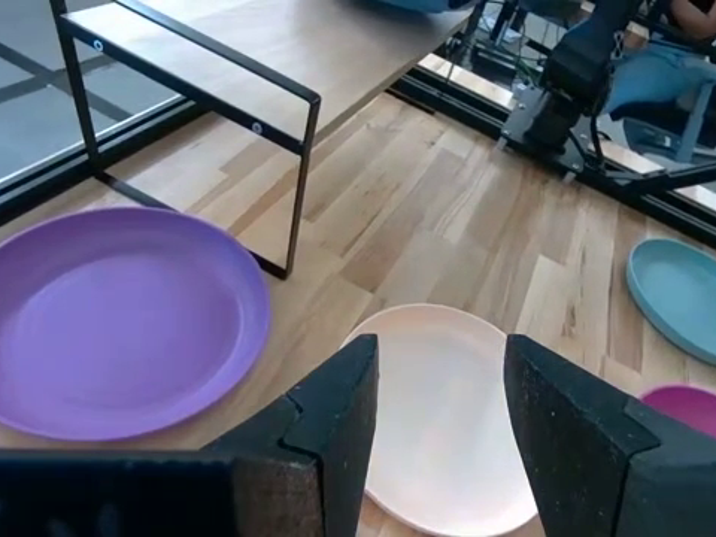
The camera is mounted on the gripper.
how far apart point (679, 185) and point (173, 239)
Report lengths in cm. ~65.2 centimetres
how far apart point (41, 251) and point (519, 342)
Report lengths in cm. ~38.5 centimetres
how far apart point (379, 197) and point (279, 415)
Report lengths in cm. ~48.5 centimetres
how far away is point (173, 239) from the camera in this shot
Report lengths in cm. ~41.7 centimetres
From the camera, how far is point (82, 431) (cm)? ~30.3 centimetres
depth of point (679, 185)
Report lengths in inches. ~25.1 inches
